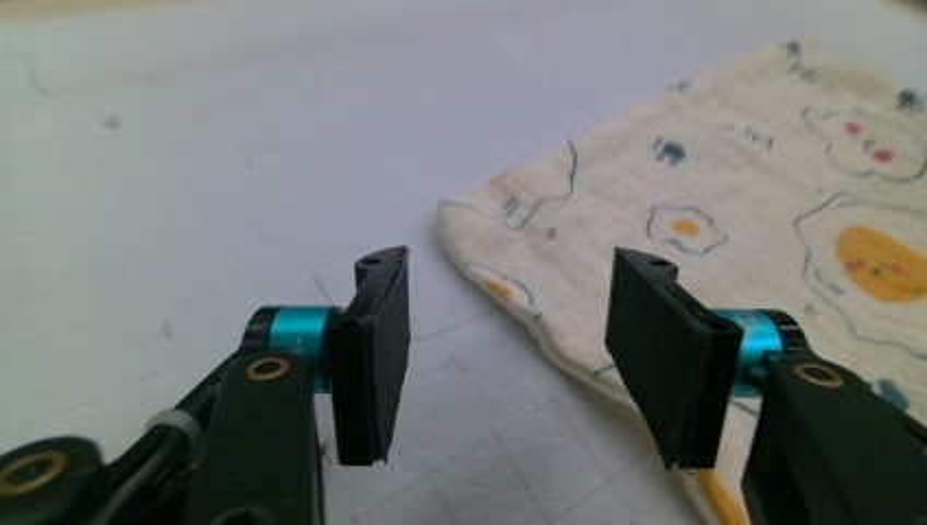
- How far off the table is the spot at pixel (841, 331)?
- It's 0mm up.
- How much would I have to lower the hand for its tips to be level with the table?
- I'd estimate 33mm.
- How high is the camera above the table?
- It's 126mm up.
